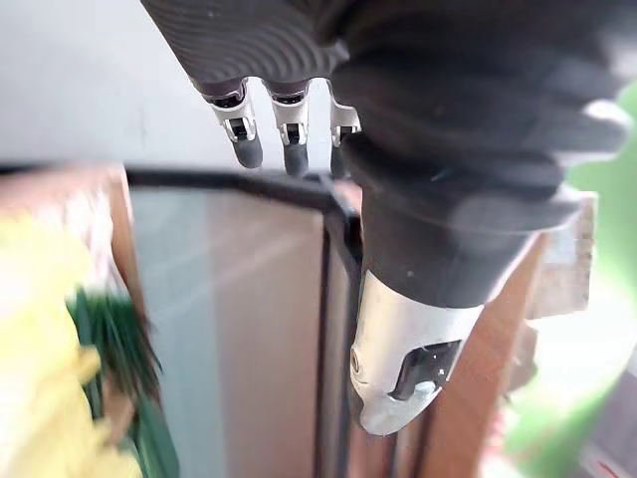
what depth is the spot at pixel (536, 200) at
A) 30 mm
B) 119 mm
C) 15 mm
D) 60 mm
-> D
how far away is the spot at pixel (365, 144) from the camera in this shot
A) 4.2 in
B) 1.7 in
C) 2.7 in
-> C
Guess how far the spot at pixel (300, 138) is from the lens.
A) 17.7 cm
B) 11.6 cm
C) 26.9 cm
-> A
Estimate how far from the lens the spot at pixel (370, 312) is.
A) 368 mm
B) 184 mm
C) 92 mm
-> C
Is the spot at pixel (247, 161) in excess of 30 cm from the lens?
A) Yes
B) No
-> B
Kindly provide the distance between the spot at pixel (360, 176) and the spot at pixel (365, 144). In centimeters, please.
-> 0.7 cm
